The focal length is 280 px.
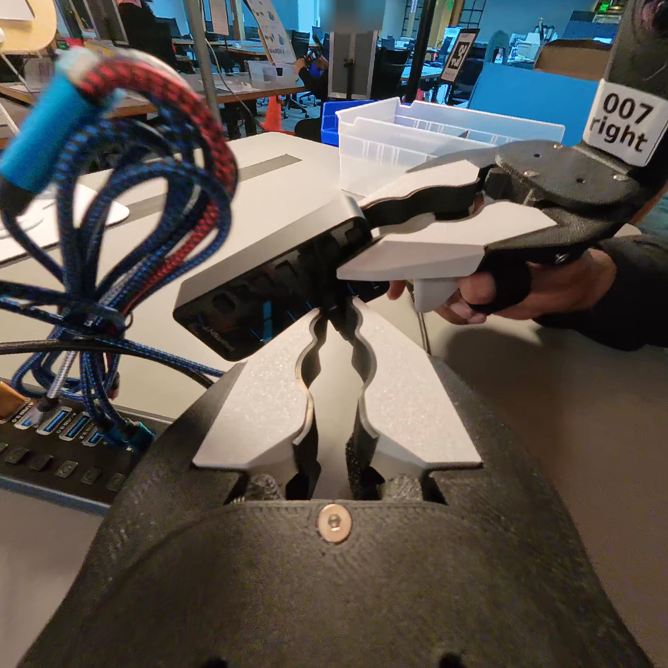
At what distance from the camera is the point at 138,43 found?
264.1cm

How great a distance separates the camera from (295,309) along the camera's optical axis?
14.0 centimetres

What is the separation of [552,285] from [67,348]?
251 millimetres

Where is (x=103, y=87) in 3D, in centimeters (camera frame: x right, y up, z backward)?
(-4.7, 5.0, -5.7)

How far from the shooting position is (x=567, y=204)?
0.13 metres

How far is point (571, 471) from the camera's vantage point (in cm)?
17.8

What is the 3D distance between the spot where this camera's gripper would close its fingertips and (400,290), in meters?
0.07

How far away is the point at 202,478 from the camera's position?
2.42 inches

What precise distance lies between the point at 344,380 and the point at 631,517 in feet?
0.61

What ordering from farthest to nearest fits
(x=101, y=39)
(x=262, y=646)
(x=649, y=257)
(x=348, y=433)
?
(x=101, y=39), (x=649, y=257), (x=348, y=433), (x=262, y=646)

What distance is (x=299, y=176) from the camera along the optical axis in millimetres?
494

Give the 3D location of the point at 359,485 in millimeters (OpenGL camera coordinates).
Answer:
(15, -88, -164)

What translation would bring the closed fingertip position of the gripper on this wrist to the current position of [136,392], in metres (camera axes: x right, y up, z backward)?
(-0.138, -0.057, -0.043)

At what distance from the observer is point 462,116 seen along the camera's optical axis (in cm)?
47.6

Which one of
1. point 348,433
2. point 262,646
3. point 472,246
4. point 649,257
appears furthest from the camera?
point 649,257

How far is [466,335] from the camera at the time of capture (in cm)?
25.5

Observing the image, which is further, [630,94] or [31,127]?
[630,94]

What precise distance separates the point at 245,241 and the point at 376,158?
22.8 centimetres

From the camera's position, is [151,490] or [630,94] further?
[630,94]

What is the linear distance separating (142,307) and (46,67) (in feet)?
6.46

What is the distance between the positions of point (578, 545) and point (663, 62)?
185 mm

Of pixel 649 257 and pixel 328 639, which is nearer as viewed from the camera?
pixel 328 639

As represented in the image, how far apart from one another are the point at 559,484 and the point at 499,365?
90 mm

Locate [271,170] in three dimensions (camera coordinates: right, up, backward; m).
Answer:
(-0.113, 0.294, -0.505)

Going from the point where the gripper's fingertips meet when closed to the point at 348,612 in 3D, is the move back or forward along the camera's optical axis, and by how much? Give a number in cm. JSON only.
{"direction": "back", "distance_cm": 11.2}

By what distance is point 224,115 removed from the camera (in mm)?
1781

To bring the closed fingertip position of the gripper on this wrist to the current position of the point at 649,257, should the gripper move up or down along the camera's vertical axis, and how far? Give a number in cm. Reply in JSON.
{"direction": "up", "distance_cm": 4.2}
